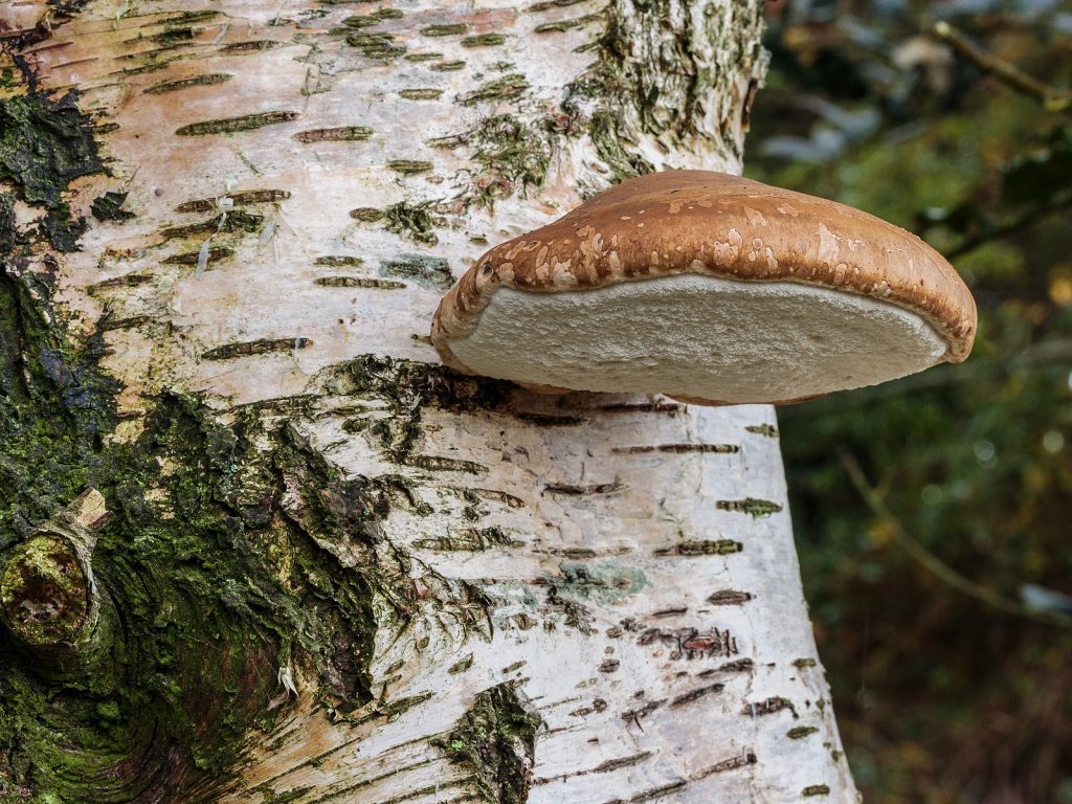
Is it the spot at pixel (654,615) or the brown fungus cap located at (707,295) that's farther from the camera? the spot at pixel (654,615)
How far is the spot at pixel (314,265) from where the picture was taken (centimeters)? 47.8 cm
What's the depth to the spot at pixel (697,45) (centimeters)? 56.0 cm
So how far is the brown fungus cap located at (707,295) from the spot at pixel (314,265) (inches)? 6.5 in
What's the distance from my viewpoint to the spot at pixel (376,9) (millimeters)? 517 mm
